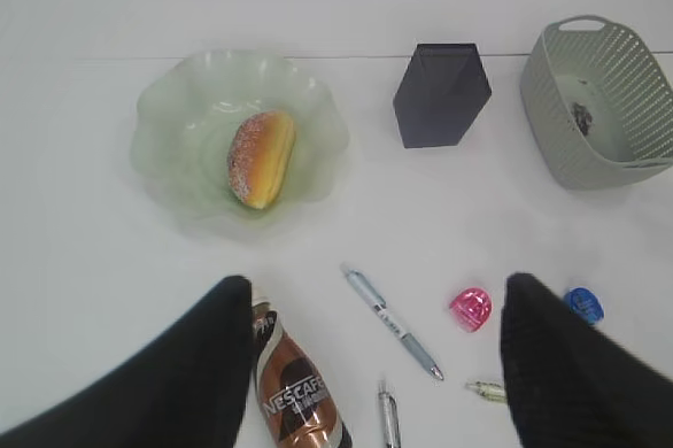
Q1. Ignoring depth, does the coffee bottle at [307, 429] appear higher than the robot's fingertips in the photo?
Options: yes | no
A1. no

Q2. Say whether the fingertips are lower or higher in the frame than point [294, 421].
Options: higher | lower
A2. higher

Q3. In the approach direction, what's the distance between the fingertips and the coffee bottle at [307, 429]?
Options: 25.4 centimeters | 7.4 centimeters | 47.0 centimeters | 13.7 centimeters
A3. 25.4 centimeters

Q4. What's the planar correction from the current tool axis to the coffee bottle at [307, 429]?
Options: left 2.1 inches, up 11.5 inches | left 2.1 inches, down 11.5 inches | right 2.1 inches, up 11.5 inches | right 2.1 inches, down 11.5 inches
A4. left 2.1 inches, down 11.5 inches

